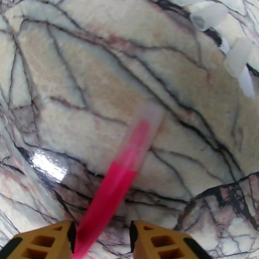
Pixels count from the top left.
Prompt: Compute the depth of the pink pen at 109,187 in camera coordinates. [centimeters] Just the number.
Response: 8.7

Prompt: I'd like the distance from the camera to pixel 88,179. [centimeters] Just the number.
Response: 9.7

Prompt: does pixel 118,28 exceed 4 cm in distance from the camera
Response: yes

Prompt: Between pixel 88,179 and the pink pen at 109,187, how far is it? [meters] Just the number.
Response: 0.017

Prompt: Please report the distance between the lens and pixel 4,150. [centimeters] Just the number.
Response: 9.1

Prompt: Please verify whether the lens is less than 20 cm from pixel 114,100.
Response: yes

